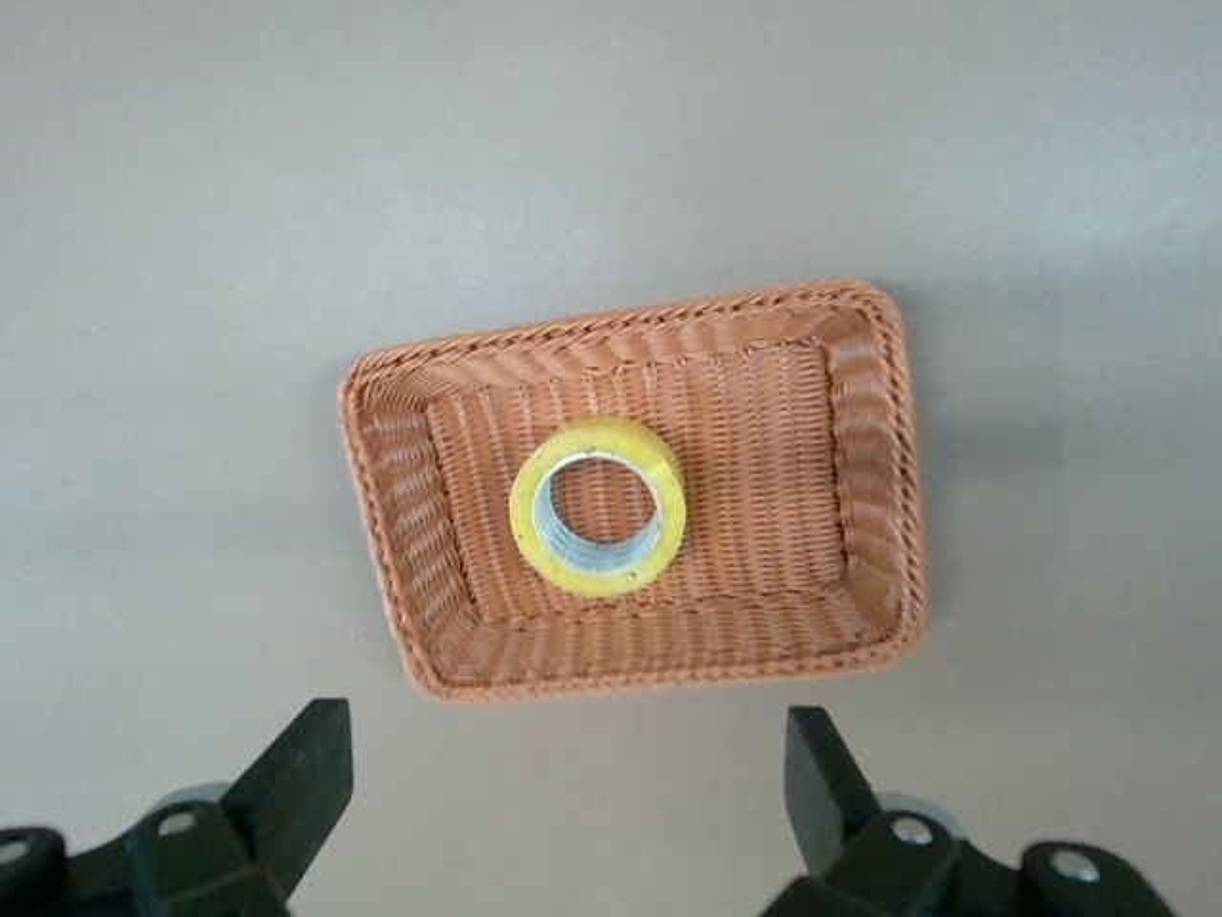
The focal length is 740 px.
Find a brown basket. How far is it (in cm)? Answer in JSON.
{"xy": [774, 390], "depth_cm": 49.1}
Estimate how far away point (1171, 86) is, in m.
0.43
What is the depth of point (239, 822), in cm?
11.4
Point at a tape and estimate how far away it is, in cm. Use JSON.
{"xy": [587, 568], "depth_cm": 49.0}
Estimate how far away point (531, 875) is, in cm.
60.8
